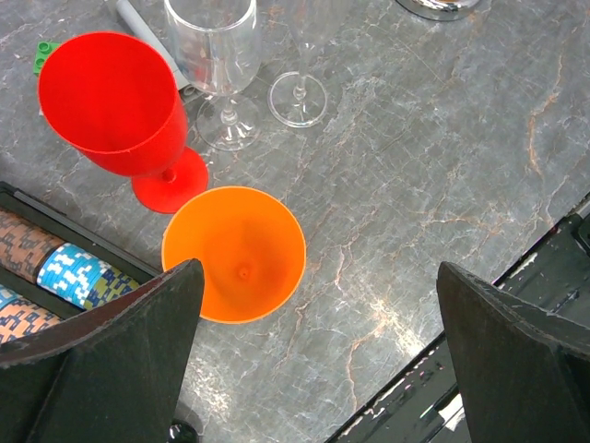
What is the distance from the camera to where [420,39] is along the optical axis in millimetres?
482

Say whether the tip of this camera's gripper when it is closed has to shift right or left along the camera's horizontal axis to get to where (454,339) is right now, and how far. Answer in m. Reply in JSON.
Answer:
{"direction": "right", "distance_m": 0.041}

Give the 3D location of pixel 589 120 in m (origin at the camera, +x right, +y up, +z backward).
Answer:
(0.376, 0.129, -0.477)

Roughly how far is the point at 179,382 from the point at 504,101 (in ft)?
1.625

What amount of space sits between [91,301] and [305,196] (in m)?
0.217

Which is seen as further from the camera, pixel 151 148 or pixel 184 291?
pixel 151 148

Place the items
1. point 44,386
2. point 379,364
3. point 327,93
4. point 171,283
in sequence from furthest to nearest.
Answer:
point 327,93, point 379,364, point 171,283, point 44,386

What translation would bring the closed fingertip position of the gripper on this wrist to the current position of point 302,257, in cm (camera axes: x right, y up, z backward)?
(-0.5, -0.2, -9.5)

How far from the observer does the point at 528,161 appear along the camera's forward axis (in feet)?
1.492

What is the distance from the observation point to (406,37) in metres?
0.481

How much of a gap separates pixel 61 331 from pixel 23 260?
0.282 meters

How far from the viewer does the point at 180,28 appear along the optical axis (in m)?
0.261

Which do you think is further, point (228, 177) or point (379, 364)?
point (228, 177)

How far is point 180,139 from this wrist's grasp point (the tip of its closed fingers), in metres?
0.182

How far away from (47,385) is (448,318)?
0.112 m

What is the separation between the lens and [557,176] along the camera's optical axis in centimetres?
45.4

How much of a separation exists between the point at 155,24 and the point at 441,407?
509mm

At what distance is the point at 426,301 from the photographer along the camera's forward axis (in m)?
0.407

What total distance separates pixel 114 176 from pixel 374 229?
27.0 centimetres

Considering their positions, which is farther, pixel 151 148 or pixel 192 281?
pixel 151 148

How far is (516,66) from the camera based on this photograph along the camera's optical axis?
0.485 meters

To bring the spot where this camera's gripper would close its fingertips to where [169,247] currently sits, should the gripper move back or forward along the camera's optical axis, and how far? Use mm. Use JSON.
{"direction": "forward", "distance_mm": 95}

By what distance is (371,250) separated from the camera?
41.5cm

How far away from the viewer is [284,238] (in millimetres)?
266

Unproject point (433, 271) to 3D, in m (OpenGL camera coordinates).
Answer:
(0.148, -0.054, -0.415)

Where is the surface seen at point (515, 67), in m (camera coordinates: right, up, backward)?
(0.282, 0.196, -0.485)

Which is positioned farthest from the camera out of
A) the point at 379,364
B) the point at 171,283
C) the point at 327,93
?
the point at 327,93
